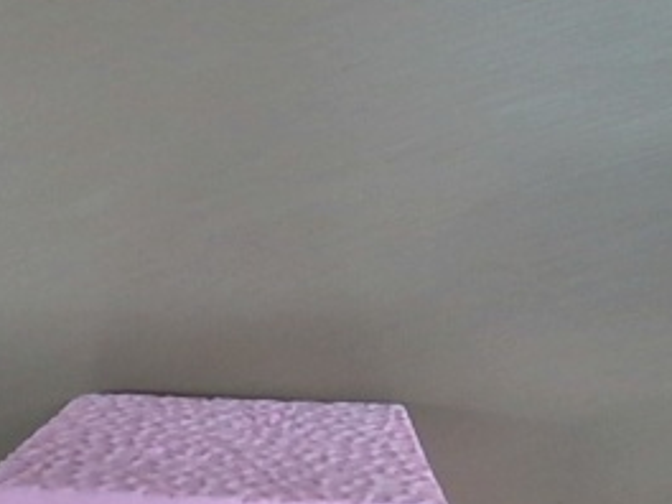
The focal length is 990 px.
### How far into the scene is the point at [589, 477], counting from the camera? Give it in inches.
Approximately 7.2 inches.

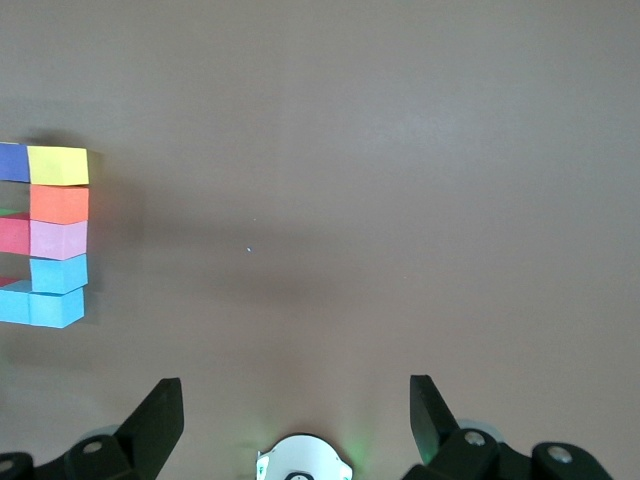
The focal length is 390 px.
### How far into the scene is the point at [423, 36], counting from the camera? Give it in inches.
Approximately 23.9 inches.

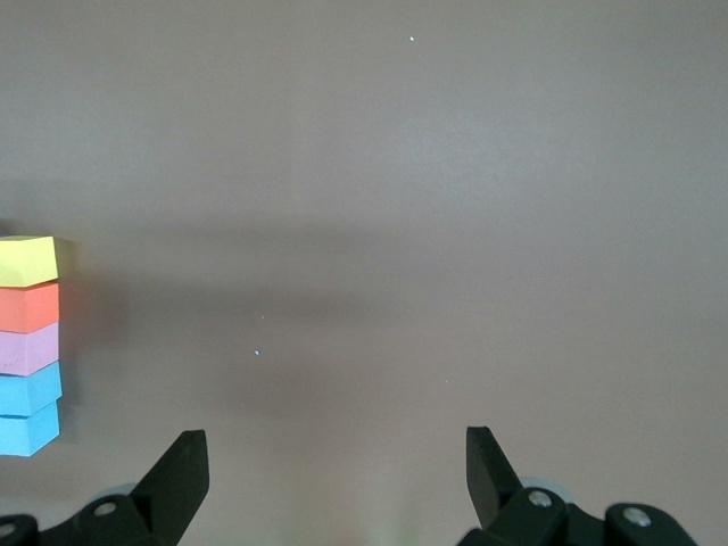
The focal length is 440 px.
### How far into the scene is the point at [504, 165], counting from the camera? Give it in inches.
Approximately 23.0 inches.

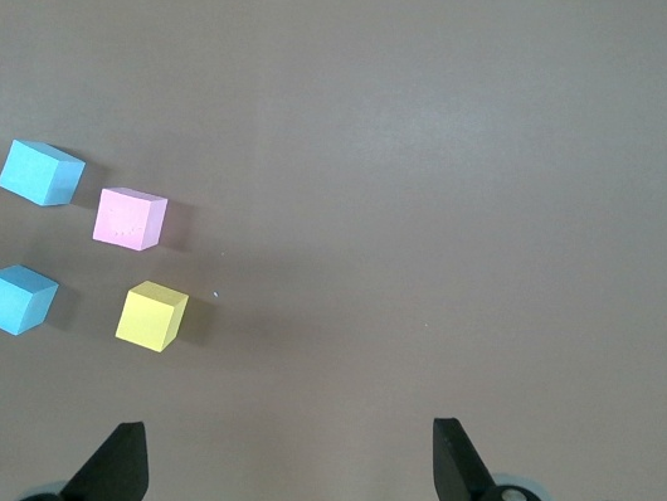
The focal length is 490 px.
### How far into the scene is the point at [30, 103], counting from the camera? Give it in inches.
Approximately 24.1 inches.

